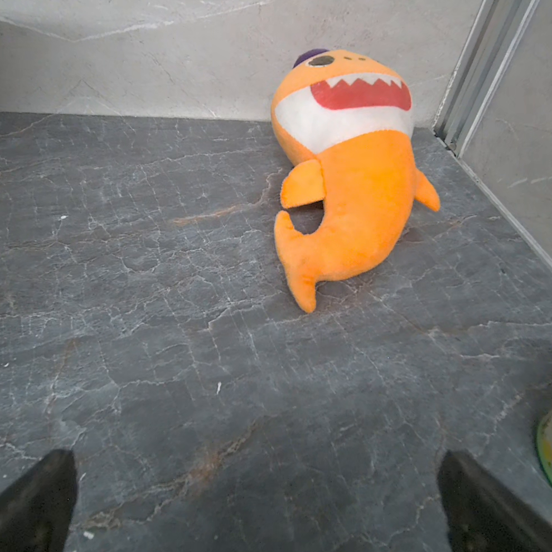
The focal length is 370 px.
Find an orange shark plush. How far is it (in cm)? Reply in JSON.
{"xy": [340, 102], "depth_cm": 28.1}
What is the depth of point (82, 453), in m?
0.173
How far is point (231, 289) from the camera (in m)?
0.249
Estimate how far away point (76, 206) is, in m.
0.292
